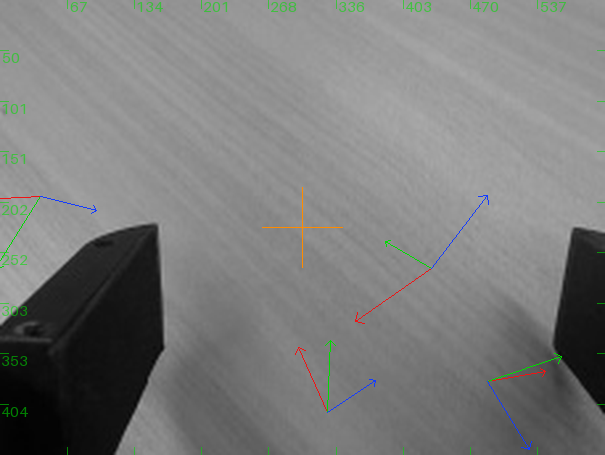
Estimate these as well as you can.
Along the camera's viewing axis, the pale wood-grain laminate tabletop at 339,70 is 13.5 cm out.
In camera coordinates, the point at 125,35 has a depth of 14.2 cm.
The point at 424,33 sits 13.8 cm from the camera.
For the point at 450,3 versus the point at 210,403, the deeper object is the point at 450,3.
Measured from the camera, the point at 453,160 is 12.4 cm away.
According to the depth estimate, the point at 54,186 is 12.7 cm from the camera.
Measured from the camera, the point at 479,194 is 12.1 cm away.
